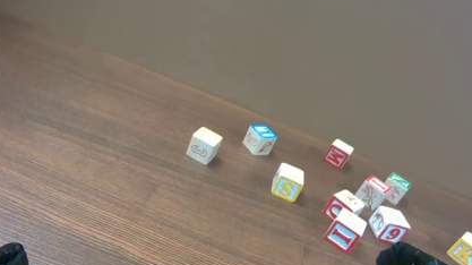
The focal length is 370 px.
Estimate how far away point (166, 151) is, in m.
0.448
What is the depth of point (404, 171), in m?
0.623
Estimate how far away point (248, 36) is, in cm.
57.4
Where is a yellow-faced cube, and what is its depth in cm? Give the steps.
Position in the image: (289, 181)
Opposite edges: (280, 197), (295, 168)
Apparent size = √((295 - 280)² + (197 - 168)²) = 33 px
True size ≈ 3.9 cm
Distance from the camera = focal length · true size / apparent size = 370 · 3.9 / 33 = 43.7 cm
